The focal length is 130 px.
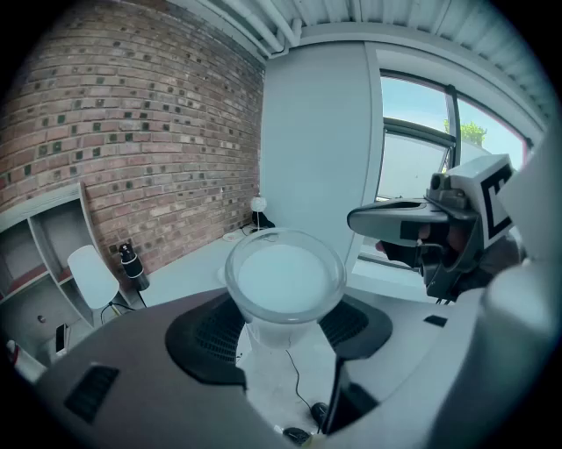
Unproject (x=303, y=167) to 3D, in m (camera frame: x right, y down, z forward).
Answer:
(0.207, -0.518, 1.144)

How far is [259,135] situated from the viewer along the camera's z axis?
3.906 ft

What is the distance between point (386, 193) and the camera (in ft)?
4.23

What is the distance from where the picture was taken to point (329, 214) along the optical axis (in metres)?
1.17

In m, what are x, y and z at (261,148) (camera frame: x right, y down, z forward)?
(-0.202, -0.782, 1.262)

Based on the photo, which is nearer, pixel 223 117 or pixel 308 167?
pixel 223 117

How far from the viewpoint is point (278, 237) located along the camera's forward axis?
0.07m

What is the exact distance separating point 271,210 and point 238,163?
1.940ft

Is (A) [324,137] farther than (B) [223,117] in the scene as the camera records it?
Yes

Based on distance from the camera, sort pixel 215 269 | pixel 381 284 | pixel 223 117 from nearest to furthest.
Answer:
pixel 215 269, pixel 223 117, pixel 381 284

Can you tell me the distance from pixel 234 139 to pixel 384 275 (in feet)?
6.43

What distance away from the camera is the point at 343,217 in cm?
111.9

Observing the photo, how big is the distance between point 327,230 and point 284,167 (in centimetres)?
72.4

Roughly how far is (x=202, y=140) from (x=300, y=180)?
2.824 feet

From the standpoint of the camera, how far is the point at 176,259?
72.7cm

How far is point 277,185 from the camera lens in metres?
1.31

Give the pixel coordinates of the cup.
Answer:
(285,279)

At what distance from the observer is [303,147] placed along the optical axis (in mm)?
1092
